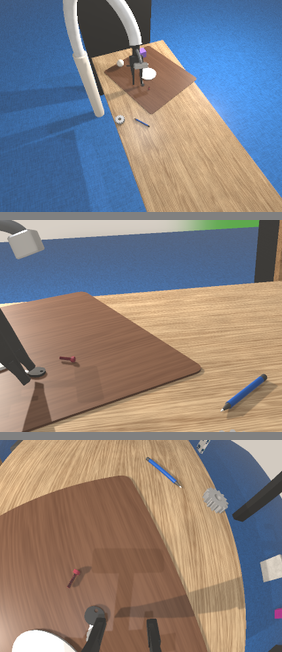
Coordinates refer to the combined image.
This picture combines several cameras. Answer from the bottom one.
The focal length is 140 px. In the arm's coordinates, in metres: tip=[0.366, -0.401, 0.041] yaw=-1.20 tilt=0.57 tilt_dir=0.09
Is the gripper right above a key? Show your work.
Key: at (92, 616)
Spot straight below the gripper: (124, 620)
Error right in the picture ≈ -0.033 m
Error up in the picture ≈ 0.002 m
Picture right, in the arm's axes = (cos(yaw), sin(yaw)) = (cos(-1.20), sin(-1.20)) = (0.362, -0.932)
Picture up, in the arm's axes = (-sin(yaw), cos(yaw)) = (0.932, 0.362)
Move = error right × picture right + error up × picture up = -0.033 × (0.362, -0.932) + 0.002 × (0.932, 0.362) = (-0.010, 0.031) m
Goal = tip + move = (0.366, -0.401) + (-0.010, 0.031) = (0.356, -0.370) m
Distance to move = √((-0.010)² + 0.031²) = 0.033 m
Lined up (within 0.02 m)? 0.033 ≥ 0.02, so no
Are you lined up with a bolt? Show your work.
Bolt: at (73, 577)
Spot straight below the gripper: (124, 620)
Error right in the picture ≈ -0.055 m
Error up in the picture ≈ 0.042 m
Picture right, in the arm's axes = (cos(yaw), sin(yaw)) = (cos(-1.20), sin(-1.20)) = (0.362, -0.932)
Picture up, in the arm's axes = (-sin(yaw), cos(yaw)) = (0.932, 0.362)
Move = error right × picture right + error up × picture up = -0.055 × (0.362, -0.932) + 0.042 × (0.932, 0.362) = (0.019, 0.066) m
Goal = tip + move = (0.366, -0.401) + (0.019, 0.066) = (0.385, -0.335) m
Distance to move = √(0.019² + 0.066²) = 0.069 m
Lined up (within 0.02 m)? 0.069 ≥ 0.02, so no
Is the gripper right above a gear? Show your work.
Gear: at (213, 501)
Spot straight below the gripper: (124, 620)
Error right in the picture ≈ 0.140 m
Error up in the picture ≈ 0.171 m
Picture right, in the arm's axes = (cos(yaw), sin(yaw)) = (cos(-1.20), sin(-1.20)) = (0.362, -0.932)
Picture up, in the arm's axes = (-sin(yaw), cos(yaw)) = (0.932, 0.362)
Move = error right × picture right + error up × picture up = 0.140 × (0.362, -0.932) + 0.171 × (0.932, 0.362) = (0.210, -0.069) m
Goal = tip + move = (0.366, -0.401) + (0.210, -0.069) = (0.576, -0.470) m
Distance to move = √(0.210² + (-0.069)²) = 0.221 m
Lined up (within 0.02 m)? 0.221 ≥ 0.02, so no
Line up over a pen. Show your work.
Pen: at (163, 471)
Spot straight below the gripper: (124, 620)
Error right in the picture ≈ 0.058 m
Error up in the picture ≈ 0.230 m
Picture right, in the arm's axes = (cos(yaw), sin(yaw)) = (cos(-1.20), sin(-1.20)) = (0.362, -0.932)
Picture up, in the arm's axes = (-sin(yaw), cos(yaw)) = (0.932, 0.362)
Move = error right × picture right + error up × picture up = 0.058 × (0.362, -0.932) + 0.230 × (0.932, 0.362) = (0.235, 0.029) m
Goal = tip + move = (0.366, -0.401) + (0.235, 0.029) = (0.601, -0.372) m
Distance to move = √(0.235² + 0.029²) = 0.237 m
Lined up to begin with (within 0.02 m)? 0.237 ≥ 0.02, so no
